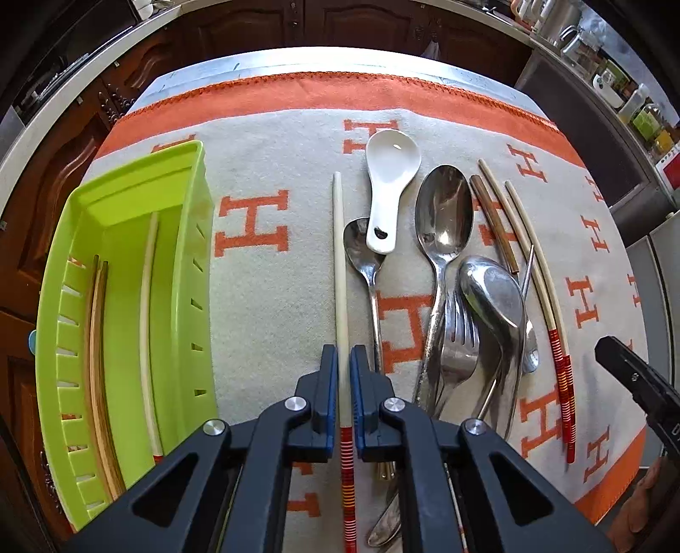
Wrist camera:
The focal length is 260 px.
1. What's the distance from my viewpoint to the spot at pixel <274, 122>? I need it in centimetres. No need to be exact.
18 centimetres.
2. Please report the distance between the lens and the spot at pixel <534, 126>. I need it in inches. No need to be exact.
9 inches.
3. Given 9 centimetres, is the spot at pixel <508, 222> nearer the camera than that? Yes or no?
No.
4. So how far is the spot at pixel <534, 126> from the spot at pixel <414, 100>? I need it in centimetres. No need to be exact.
21 centimetres.
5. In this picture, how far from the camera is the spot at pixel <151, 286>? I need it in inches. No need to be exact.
5 inches.
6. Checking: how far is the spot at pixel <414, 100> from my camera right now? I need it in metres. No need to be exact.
0.21 metres.
